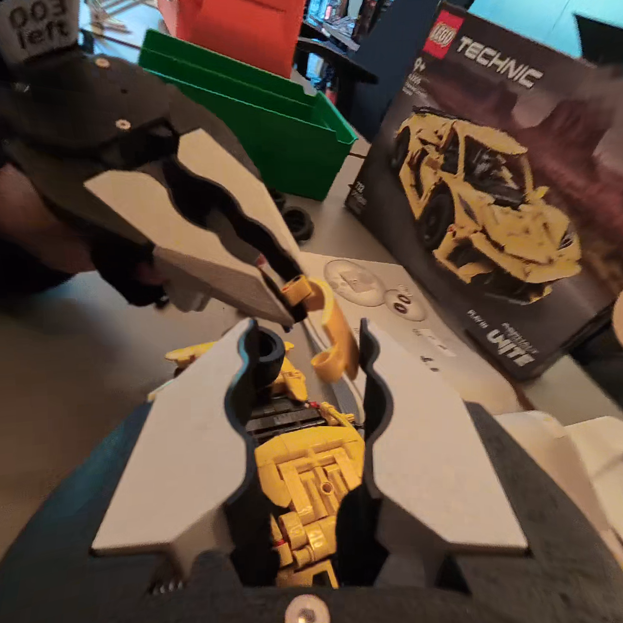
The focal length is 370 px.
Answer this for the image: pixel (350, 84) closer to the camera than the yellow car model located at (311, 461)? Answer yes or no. No
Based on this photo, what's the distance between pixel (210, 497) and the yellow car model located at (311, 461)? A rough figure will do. 13 centimetres
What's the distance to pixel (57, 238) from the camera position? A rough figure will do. 22 centimetres
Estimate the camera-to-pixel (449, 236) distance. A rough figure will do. 49 centimetres
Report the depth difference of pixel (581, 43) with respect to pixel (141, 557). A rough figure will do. 165 centimetres
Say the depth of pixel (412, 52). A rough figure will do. 125 centimetres
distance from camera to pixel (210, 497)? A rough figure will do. 7 centimetres
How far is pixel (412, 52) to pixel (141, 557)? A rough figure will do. 147 centimetres
